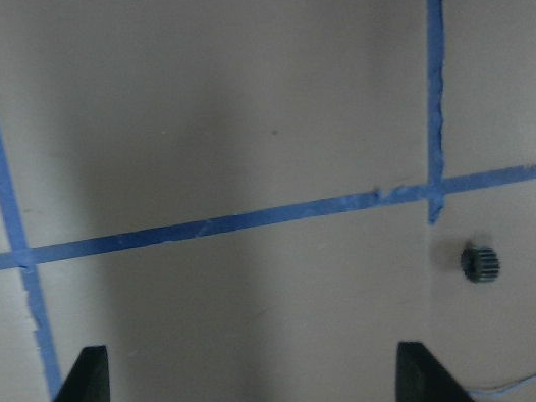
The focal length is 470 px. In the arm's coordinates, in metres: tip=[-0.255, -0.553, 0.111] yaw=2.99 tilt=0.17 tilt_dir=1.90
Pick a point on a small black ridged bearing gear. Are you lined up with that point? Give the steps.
Small black ridged bearing gear: pixel (480, 263)
Going straight down, the gripper lands at: (218, 235)
Error right in the picture: about 0.157 m
Error up in the picture: about -0.024 m
Picture right, in the arm's axes = (cos(yaw), sin(yaw)) = (cos(2.99), sin(2.99)) = (-0.989, 0.151)
Picture up, in the arm's axes = (-sin(yaw), cos(yaw)) = (-0.151, -0.989)
Move = error right * picture right + error up * picture up = 0.157 * (-0.989, 0.151) + (-0.024) * (-0.151, -0.989) = (-0.152, 0.047) m
Goal = tip + move = (-0.255, -0.553) + (-0.152, 0.047) = (-0.407, -0.506) m
Distance to move = sqrt((-0.152)^2 + 0.047^2) = 0.159 m
Lined up (within 0.02 m)? 0.159 >= 0.02, so no
